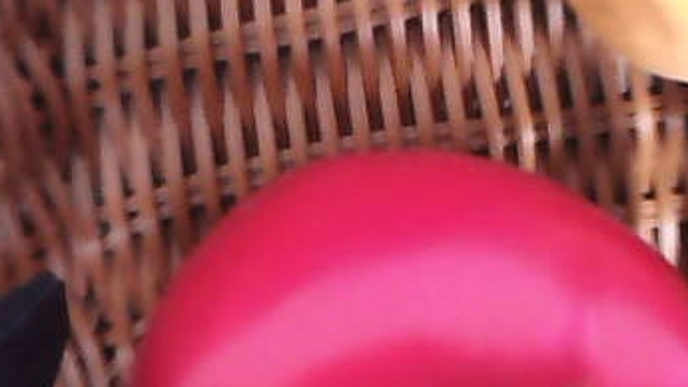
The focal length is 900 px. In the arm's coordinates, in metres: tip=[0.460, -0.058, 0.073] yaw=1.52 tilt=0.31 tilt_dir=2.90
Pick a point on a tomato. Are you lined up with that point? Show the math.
Tomato: at (441, 366)
Spot straight below the gripper: (413, 294)
Gap right in the picture ≈ 0.001 m
Gap up in the picture ≈ 0.004 m
Picture right, in the arm's axes = (cos(yaw), sin(yaw)) = (cos(1.52), sin(1.52)) = (0.051, 0.999)
Picture up, in the arm's axes = (-sin(yaw), cos(yaw)) = (-0.999, 0.051)
Move = gap right · picture right + gap up · picture up = 0.001 · (0.051, 0.999) + 0.004 · (-0.999, 0.051) = (-0.004, 0.001) m
Target = tip + move = (0.460, -0.058) + (-0.004, 0.001) = (0.456, -0.057) m
Distance to move = √((-0.004)² + 0.001²) = 0.004 m
Lined up (within 0.02 m)? 0.004 < 0.02, so yes
